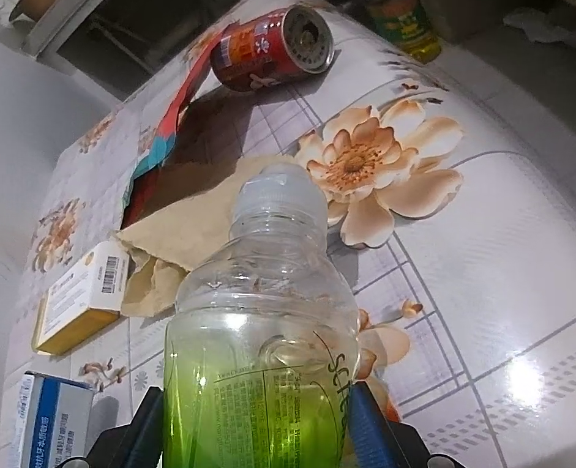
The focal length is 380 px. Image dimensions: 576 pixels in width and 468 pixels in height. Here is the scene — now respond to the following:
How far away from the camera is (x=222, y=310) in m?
0.104

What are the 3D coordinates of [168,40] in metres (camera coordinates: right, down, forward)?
(-0.461, -0.816, 1.350)

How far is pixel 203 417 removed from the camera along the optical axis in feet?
0.298

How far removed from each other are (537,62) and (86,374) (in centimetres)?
108.5

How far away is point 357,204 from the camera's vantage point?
19.7 centimetres

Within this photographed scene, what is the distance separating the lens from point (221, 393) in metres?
0.093

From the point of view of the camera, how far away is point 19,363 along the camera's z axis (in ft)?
1.165

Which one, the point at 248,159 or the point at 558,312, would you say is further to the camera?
the point at 248,159

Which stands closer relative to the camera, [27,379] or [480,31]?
[27,379]

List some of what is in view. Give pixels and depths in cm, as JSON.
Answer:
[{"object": "green-tinted plastic bottle", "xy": [251, 390], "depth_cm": 9.4}]

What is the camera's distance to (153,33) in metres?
1.315

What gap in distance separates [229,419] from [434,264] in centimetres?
10.9

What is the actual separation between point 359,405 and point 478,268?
8.1 cm

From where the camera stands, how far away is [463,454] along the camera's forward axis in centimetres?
10.8

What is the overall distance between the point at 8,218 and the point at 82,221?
0.261 meters

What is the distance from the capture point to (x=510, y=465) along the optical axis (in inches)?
3.77

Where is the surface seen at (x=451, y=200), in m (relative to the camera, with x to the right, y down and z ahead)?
(0.077, -0.018, 0.166)

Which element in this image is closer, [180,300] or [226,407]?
[226,407]
